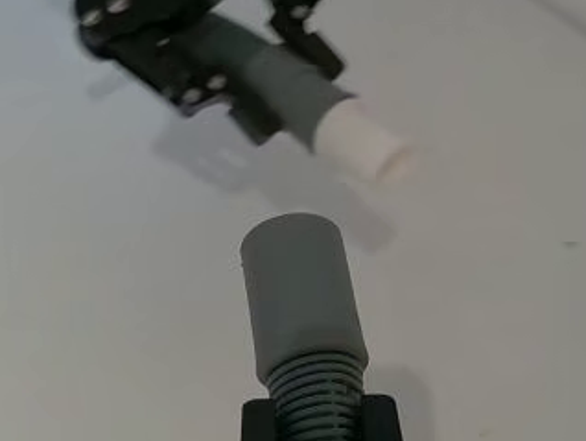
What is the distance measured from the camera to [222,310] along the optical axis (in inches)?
13.95

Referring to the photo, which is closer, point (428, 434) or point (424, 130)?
point (428, 434)

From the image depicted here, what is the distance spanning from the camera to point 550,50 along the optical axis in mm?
483

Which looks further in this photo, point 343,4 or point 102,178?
point 343,4

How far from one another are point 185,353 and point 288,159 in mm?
135

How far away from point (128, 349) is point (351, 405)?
198 millimetres

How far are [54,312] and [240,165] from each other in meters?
0.132

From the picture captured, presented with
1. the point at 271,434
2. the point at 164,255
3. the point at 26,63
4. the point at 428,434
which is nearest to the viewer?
the point at 271,434

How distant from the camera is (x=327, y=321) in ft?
0.567

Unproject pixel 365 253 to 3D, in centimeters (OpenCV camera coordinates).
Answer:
(3.8, 1.8, 37.9)

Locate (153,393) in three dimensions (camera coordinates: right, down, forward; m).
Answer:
(-0.063, 0.079, 0.325)

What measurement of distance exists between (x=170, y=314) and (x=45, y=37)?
0.769 feet

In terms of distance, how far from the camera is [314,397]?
0.165 meters

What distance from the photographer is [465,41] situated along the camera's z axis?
19.21 inches

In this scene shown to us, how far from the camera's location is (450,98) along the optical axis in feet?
1.490

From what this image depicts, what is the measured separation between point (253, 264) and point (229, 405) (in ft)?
0.513

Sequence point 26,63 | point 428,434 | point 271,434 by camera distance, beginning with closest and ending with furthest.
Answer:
1. point 271,434
2. point 428,434
3. point 26,63

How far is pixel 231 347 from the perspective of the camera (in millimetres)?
342

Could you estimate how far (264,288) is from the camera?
180 millimetres

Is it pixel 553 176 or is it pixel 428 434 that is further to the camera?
pixel 553 176

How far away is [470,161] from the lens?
42.2cm

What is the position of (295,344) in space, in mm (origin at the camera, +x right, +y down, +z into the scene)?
(1, 29, 170)
